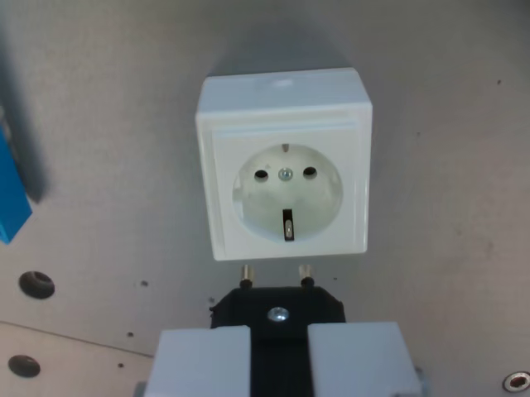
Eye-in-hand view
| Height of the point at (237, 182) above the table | 4.9 cm |
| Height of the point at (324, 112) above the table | 4.7 cm |
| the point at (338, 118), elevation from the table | 4.8 cm |
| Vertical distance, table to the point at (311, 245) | 5.0 cm |
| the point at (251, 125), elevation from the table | 4.8 cm |
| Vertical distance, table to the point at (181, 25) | 0.0 cm |
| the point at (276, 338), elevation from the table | 12.9 cm |
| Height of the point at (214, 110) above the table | 4.4 cm |
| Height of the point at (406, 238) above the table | 0.0 cm |
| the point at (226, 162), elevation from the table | 5.1 cm |
